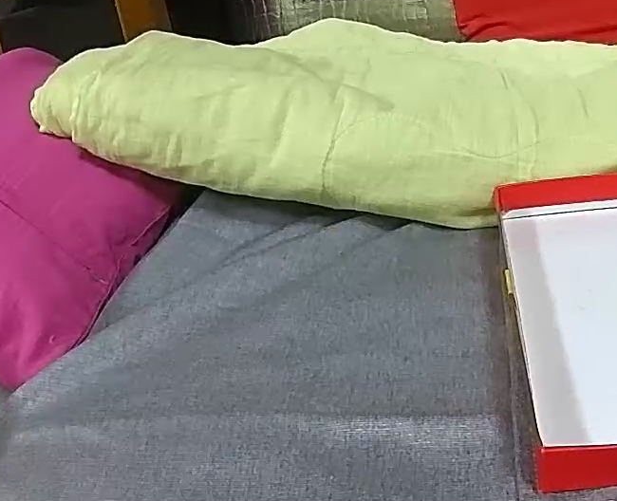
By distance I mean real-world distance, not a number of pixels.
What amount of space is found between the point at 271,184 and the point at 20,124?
0.884 feet

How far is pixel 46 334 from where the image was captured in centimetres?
42.5

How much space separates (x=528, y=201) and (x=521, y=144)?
0.148ft

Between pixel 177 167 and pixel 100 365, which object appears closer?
pixel 100 365

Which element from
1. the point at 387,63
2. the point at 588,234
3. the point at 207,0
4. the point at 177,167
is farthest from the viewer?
the point at 207,0

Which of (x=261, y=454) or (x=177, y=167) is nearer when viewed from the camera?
(x=261, y=454)

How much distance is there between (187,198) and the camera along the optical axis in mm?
568

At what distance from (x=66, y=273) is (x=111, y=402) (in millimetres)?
151

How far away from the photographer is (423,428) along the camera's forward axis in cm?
27.9

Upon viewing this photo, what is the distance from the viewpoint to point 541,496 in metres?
0.22

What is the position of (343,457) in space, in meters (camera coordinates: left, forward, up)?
(-0.016, 0.274, -0.102)

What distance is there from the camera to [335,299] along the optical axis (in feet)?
1.32

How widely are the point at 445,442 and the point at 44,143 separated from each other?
1.462 ft

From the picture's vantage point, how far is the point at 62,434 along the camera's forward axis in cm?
34.4

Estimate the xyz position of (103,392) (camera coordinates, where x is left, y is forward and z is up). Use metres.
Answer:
(0.140, 0.368, -0.091)

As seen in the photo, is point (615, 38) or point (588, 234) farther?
point (615, 38)

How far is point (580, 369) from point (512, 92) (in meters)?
0.28

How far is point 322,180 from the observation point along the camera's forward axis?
0.46 meters

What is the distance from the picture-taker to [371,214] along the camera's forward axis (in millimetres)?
493

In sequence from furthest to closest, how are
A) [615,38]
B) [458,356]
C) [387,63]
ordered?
[615,38]
[387,63]
[458,356]

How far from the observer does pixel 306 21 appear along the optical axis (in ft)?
3.40

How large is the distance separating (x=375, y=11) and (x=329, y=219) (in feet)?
2.14

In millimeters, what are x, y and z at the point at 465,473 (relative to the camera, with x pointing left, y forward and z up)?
(-72, 247, -102)
